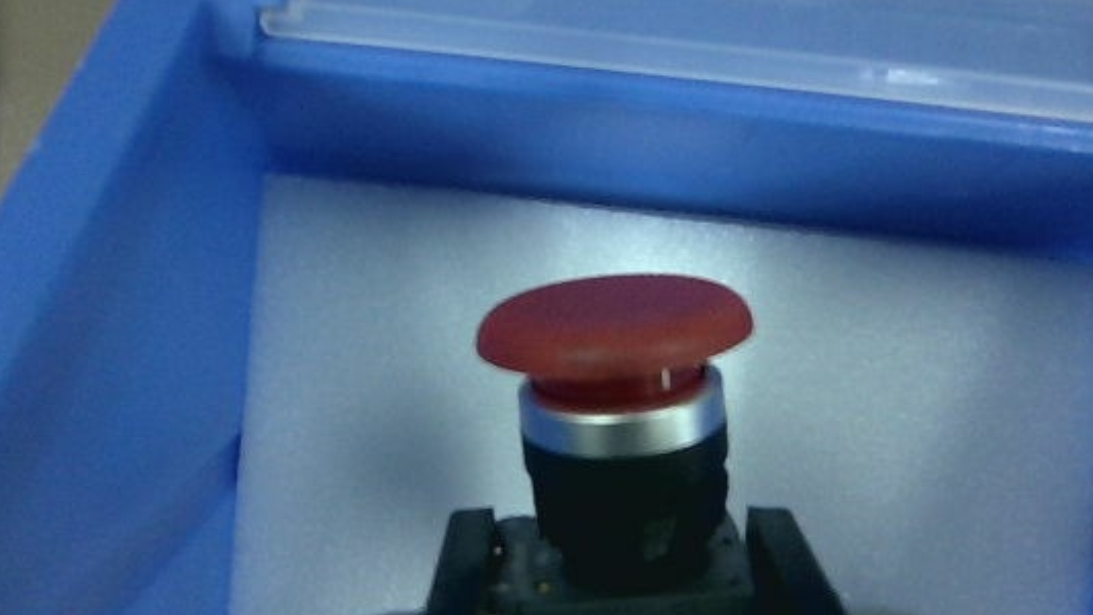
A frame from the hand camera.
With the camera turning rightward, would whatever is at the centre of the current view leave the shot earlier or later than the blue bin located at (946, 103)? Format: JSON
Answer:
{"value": "earlier"}
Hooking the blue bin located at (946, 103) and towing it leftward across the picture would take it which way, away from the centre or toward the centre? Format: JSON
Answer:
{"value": "toward the centre"}
